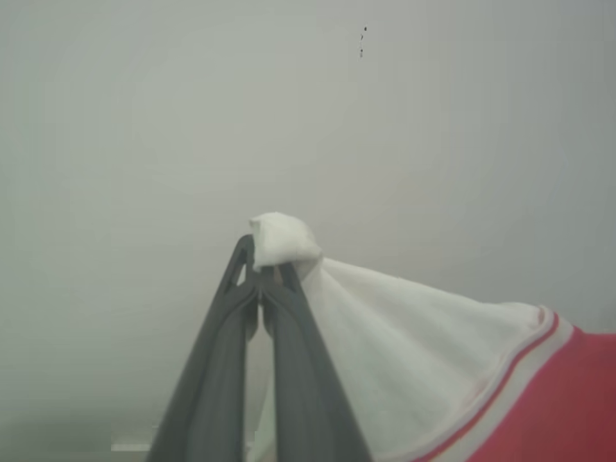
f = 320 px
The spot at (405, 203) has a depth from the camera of 52.2 cm.
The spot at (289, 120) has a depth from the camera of 44.6 cm.
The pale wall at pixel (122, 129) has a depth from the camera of 39.4 cm.
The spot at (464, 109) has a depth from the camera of 50.1 cm.
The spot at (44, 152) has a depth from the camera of 37.7 cm.
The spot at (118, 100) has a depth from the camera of 38.5 cm.
